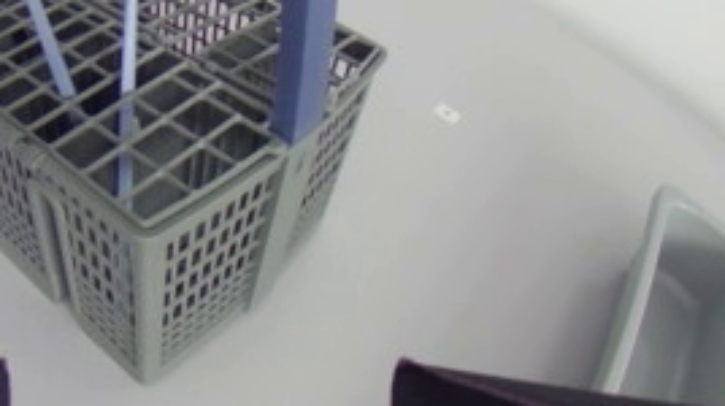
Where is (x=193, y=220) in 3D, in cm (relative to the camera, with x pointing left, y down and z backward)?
(5.1, 0.5, -18.3)

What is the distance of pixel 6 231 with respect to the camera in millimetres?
253

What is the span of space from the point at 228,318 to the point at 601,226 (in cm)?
27.7

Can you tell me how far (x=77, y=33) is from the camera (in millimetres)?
232

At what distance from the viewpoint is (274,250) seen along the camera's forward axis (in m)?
0.268

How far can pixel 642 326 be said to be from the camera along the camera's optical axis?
366 mm

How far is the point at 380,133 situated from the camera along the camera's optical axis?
0.419 metres

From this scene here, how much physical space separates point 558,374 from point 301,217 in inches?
6.73

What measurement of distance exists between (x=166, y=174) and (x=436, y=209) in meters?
0.228

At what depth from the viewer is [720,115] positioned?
586mm

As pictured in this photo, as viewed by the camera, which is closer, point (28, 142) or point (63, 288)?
point (28, 142)

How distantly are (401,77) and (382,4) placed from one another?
0.367 ft

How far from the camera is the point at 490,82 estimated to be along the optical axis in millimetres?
501

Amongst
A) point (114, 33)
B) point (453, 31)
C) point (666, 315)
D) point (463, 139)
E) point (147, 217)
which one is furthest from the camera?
point (453, 31)

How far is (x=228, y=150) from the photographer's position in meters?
0.203

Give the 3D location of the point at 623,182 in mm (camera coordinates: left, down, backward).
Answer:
(-212, -17, -465)

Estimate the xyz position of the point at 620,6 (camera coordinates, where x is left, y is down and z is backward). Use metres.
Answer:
(-0.285, -0.203, -0.595)

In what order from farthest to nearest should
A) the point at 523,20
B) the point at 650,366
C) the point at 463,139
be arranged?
the point at 523,20
the point at 463,139
the point at 650,366

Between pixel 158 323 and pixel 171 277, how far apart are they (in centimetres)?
2.7

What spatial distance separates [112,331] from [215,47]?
0.414 ft

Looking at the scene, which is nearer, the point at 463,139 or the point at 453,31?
the point at 463,139

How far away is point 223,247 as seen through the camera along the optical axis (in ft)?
0.725

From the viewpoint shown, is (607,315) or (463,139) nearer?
(607,315)
